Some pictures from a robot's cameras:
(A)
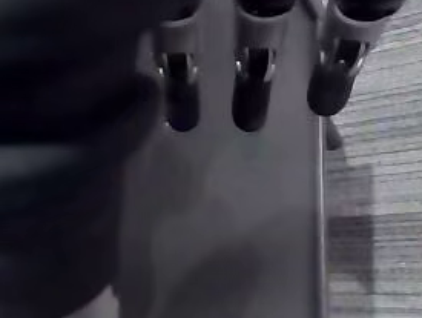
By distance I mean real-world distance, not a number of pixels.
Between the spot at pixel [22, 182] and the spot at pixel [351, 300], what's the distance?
0.620 m.

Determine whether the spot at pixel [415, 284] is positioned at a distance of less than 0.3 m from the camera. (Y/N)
N.

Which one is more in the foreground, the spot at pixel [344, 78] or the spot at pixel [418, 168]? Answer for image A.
The spot at pixel [344, 78].

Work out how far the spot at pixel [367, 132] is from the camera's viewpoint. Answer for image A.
0.650 m.

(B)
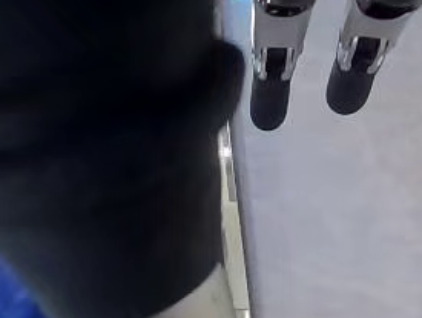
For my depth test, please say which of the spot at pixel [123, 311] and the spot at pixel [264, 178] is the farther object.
The spot at pixel [264, 178].

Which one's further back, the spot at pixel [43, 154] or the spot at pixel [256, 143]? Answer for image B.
The spot at pixel [256, 143].

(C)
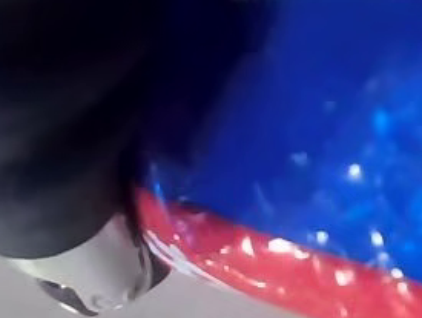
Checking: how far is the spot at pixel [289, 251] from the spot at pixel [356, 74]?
0.031 m.

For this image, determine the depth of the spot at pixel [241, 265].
0.086 m.

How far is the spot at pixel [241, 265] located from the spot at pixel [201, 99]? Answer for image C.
0.032 m.

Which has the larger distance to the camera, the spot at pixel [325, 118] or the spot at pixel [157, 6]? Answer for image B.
The spot at pixel [325, 118].

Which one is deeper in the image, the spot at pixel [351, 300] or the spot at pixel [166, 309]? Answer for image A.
The spot at pixel [351, 300].

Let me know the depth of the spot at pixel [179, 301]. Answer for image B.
0.070 m.

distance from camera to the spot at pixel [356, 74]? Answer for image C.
0.064 m.

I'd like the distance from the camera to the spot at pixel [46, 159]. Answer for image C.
0.069 m.

